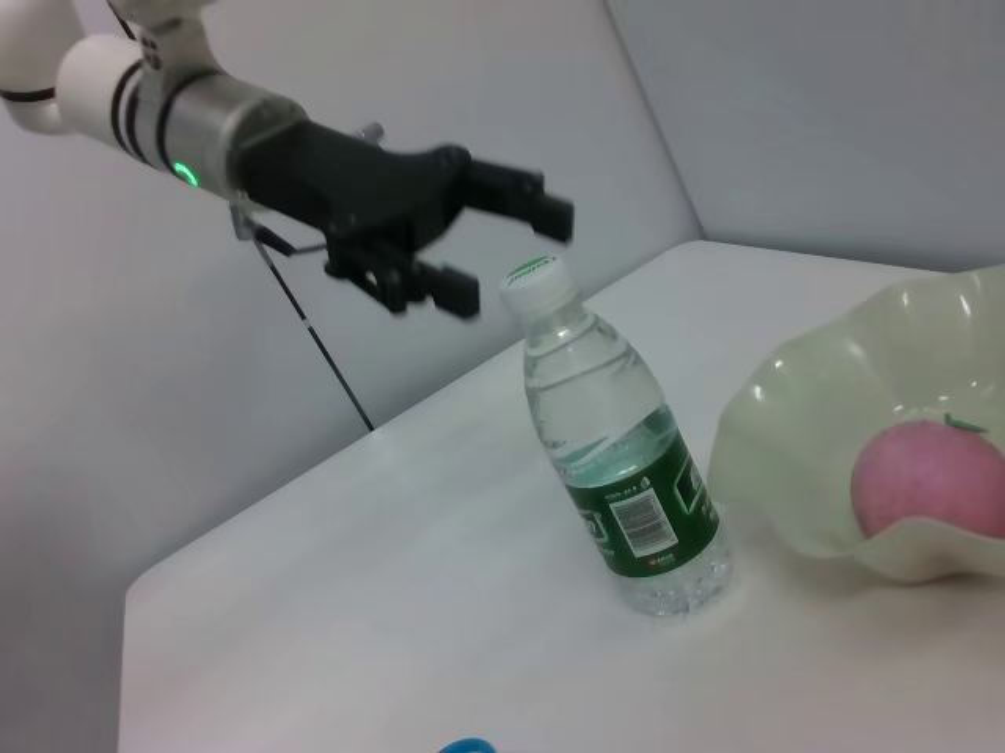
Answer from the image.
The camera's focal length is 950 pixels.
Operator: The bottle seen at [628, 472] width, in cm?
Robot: 6cm
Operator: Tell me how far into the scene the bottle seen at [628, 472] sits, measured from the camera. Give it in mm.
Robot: 416mm
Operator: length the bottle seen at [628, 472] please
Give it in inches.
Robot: 7in
